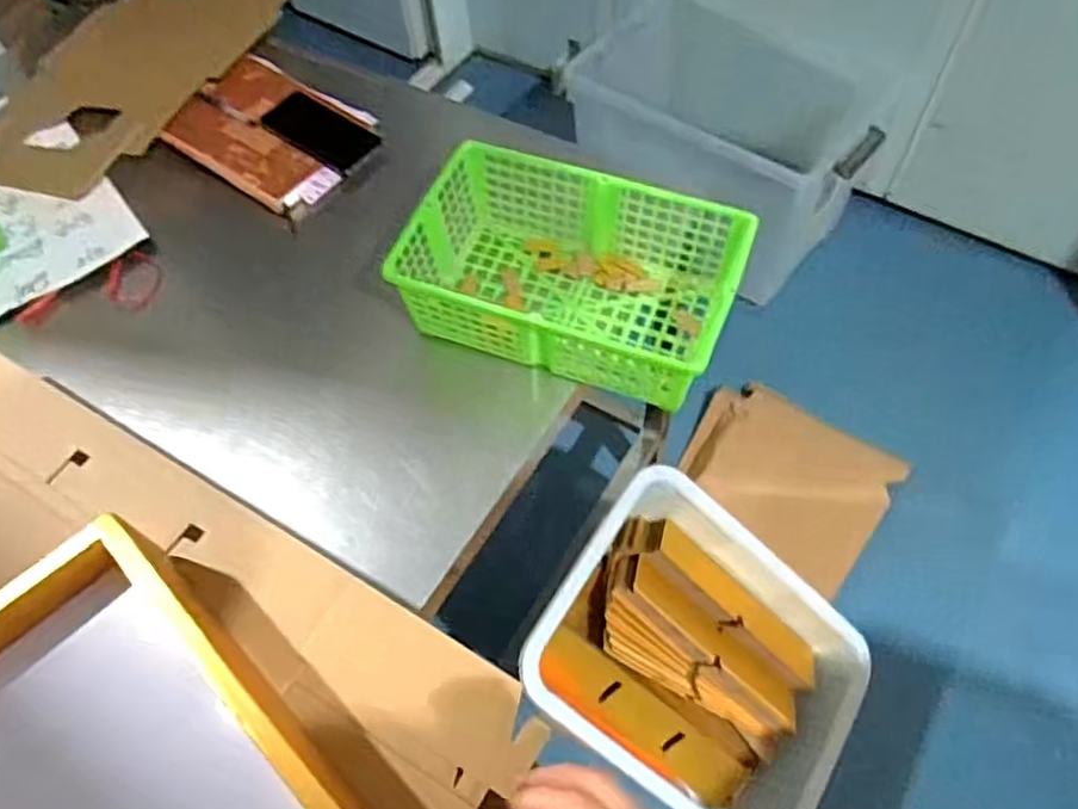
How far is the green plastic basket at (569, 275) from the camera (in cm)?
80.1
